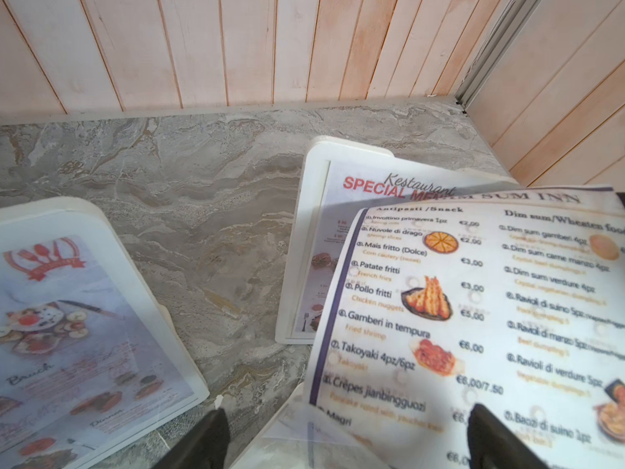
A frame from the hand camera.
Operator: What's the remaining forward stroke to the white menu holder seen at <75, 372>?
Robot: Along the tool axis, the white menu holder seen at <75, 372> sits beyond the tool tip by 5.1 cm.
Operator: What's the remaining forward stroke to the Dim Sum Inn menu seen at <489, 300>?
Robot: Along the tool axis, the Dim Sum Inn menu seen at <489, 300> sits beyond the tool tip by 4.8 cm.
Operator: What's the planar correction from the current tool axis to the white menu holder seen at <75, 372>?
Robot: To line the gripper up with the white menu holder seen at <75, 372> in its own frame, it should move 15.1 cm left and 3.5 cm down.
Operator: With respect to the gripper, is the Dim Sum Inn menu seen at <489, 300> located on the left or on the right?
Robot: The Dim Sum Inn menu seen at <489, 300> is positioned to the gripper's right.
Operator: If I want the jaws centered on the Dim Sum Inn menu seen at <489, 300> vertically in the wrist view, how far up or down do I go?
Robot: The vertical component of the Dim Sum Inn menu seen at <489, 300>'s offset from the gripper axis, in the wrist image, is 1.1 cm up.
